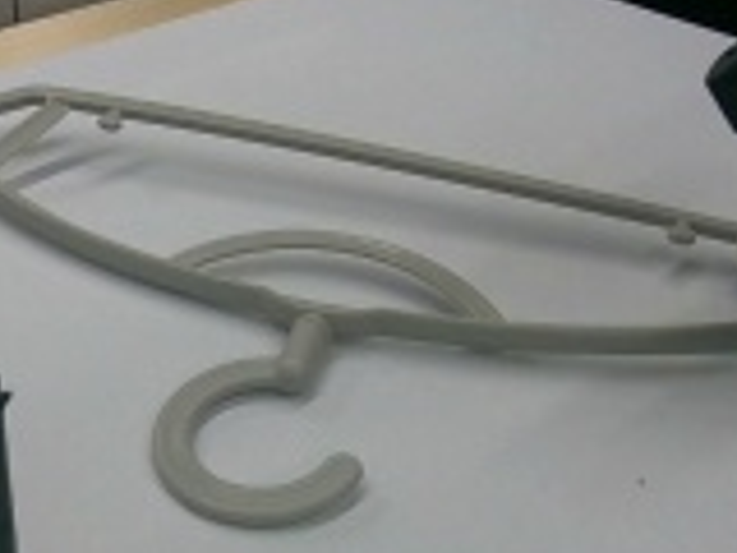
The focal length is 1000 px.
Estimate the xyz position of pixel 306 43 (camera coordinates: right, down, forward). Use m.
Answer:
(-0.035, -0.125, 0.552)

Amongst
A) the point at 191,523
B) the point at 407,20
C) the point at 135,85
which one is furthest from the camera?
the point at 407,20

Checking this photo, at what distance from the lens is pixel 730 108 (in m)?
0.323

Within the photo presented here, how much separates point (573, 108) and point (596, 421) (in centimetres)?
23.1

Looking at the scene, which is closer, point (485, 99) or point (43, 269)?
point (43, 269)

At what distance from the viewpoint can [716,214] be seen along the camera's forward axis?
1.419 feet

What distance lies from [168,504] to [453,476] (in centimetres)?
8.3

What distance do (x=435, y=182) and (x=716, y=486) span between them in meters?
0.188

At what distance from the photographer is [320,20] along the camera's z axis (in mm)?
579

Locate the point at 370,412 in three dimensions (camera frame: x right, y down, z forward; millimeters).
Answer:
(0, 43, 310)

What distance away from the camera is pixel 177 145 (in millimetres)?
446

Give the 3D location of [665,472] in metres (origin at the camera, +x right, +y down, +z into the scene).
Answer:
(0.089, 0.059, 0.301)

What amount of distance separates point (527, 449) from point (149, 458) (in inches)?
4.47

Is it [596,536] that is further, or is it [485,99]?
[485,99]

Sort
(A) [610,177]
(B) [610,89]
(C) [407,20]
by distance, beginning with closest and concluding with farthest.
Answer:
(A) [610,177]
(B) [610,89]
(C) [407,20]

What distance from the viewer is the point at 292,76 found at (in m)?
0.513

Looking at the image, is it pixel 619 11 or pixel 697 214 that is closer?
pixel 697 214

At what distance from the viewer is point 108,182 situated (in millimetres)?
413

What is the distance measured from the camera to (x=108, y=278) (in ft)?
1.170

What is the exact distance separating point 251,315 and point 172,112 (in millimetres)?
118

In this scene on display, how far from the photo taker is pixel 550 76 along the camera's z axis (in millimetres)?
542

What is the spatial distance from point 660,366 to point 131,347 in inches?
7.05

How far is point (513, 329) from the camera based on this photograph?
339mm
